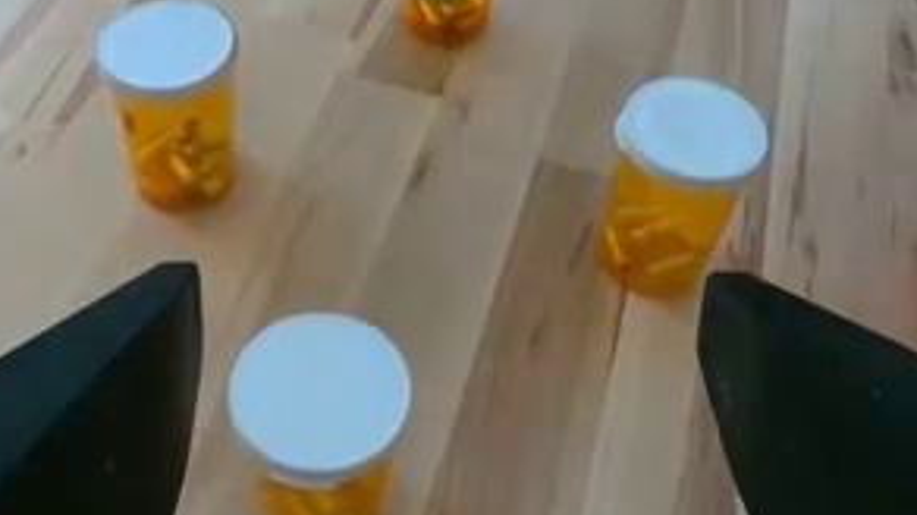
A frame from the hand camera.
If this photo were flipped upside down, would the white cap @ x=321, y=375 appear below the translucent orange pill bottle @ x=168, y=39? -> no
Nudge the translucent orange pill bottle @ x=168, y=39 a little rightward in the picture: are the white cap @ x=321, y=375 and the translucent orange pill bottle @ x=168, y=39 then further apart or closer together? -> closer together
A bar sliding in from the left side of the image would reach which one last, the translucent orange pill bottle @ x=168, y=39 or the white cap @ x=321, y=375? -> the white cap
